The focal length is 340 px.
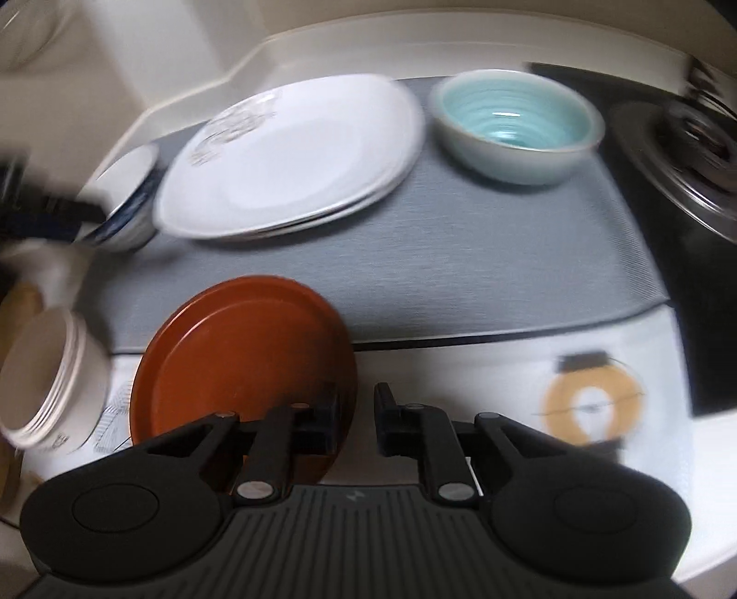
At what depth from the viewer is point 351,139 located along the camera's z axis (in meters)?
0.264

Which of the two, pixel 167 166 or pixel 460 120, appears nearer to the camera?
pixel 460 120

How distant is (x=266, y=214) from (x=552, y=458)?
0.759ft

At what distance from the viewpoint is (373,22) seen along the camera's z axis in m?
0.363

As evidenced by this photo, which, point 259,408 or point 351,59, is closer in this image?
point 259,408

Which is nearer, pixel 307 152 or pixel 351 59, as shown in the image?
pixel 307 152

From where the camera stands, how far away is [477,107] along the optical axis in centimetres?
23.3

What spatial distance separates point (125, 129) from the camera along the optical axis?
0.341m

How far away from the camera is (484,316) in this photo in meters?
0.180

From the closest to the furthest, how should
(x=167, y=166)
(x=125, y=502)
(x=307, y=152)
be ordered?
(x=125, y=502), (x=307, y=152), (x=167, y=166)

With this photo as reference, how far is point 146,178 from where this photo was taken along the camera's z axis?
9.46 inches

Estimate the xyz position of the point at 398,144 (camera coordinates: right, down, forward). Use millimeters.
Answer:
(29, -118, 228)

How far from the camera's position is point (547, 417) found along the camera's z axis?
14.8 cm

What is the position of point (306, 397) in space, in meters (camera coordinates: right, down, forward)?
(-0.025, 0.043, 0.162)

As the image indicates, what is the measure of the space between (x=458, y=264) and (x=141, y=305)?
243 mm

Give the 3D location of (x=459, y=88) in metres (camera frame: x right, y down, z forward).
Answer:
(0.081, -0.174, 0.226)

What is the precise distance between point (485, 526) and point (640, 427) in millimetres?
156

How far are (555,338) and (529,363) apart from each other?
0.071ft

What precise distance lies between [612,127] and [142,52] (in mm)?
546

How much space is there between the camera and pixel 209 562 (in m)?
0.037

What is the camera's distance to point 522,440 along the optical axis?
7.3cm

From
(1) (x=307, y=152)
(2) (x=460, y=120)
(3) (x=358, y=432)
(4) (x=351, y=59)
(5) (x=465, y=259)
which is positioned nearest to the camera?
(3) (x=358, y=432)

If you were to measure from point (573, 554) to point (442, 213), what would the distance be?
0.210 meters
